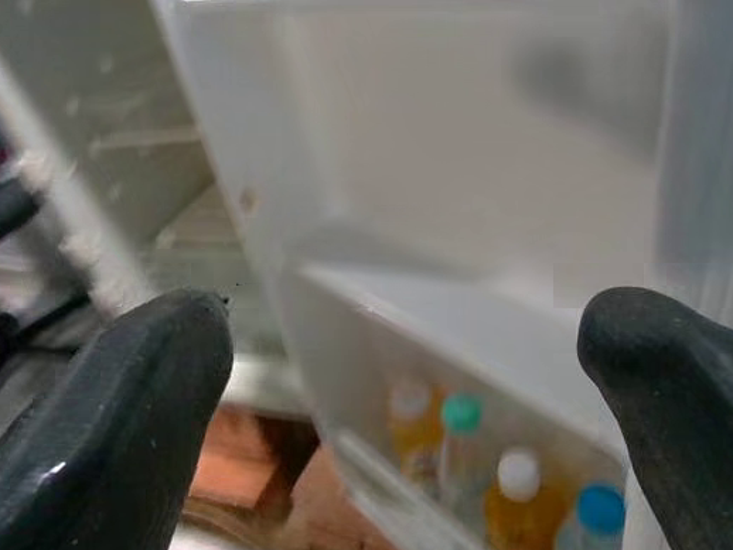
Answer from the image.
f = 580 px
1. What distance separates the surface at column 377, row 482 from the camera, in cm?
The depth is 58.2 centimetres.
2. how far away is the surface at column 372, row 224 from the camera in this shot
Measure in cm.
46.0 centimetres.
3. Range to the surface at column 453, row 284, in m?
The surface at column 453, row 284 sits about 0.391 metres away.
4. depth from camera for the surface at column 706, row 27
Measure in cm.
Roughly 15.1 centimetres from the viewpoint.
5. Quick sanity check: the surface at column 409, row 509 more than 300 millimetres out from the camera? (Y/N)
Y.
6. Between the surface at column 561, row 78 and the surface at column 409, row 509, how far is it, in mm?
approx 434 millimetres
